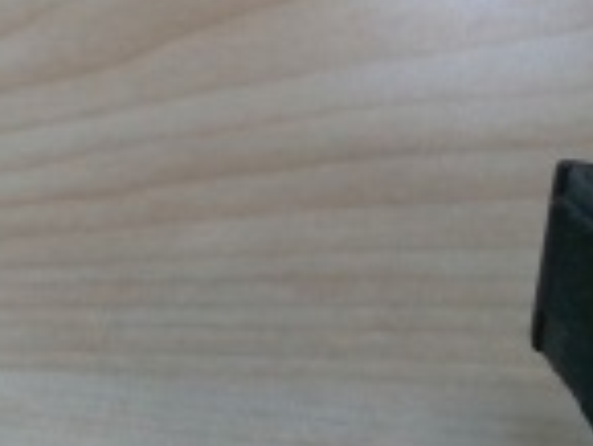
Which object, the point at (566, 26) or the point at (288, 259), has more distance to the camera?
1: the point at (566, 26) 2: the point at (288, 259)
1
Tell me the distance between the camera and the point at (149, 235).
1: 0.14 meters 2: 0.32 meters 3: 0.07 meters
1
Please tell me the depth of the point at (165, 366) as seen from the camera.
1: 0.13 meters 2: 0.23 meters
1
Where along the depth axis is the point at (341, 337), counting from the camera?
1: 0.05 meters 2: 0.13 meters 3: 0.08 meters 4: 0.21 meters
2
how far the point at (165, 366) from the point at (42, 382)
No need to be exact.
0.02 meters
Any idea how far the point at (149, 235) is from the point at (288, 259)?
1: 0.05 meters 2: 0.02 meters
2
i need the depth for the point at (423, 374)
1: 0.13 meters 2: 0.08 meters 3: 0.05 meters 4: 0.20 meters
1
